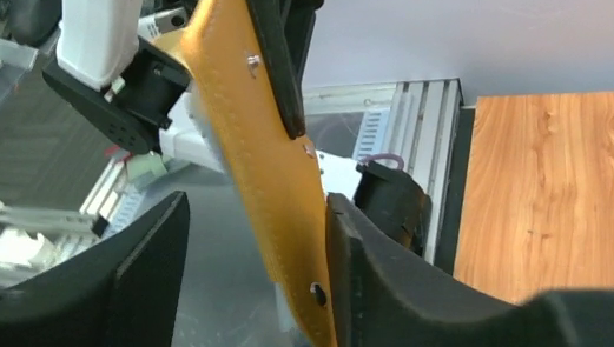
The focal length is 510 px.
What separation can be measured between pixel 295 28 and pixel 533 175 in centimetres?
47.6

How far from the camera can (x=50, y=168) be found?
2.47 m

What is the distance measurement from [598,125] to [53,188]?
2.33 m

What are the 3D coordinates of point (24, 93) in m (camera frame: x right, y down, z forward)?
(-1.846, -0.521, 3.162)

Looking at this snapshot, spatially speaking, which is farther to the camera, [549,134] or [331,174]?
[549,134]

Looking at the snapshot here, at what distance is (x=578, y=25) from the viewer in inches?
24.39

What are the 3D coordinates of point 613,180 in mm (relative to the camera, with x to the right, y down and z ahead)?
(330, 7, 565)

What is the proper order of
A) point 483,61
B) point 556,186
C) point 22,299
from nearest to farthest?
point 22,299, point 556,186, point 483,61

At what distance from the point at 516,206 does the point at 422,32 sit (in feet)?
0.87

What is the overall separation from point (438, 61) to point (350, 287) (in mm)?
671

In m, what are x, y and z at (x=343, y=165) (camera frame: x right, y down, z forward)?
(0.034, -0.009, 0.487)

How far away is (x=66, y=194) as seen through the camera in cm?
228.0

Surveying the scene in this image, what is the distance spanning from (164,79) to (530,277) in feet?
1.37

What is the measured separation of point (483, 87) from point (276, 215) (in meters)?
0.67

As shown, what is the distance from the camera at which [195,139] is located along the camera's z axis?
0.48 meters

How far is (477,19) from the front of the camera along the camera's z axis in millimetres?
651

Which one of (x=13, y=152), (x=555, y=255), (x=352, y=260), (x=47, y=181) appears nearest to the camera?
(x=352, y=260)

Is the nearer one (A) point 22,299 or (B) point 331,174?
(A) point 22,299

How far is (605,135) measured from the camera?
60.3 cm

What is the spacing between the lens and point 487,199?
23.75 inches

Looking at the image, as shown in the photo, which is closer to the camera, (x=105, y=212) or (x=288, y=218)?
(x=288, y=218)

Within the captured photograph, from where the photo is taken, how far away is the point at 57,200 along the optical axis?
7.465 ft

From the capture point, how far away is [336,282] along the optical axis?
0.13 m
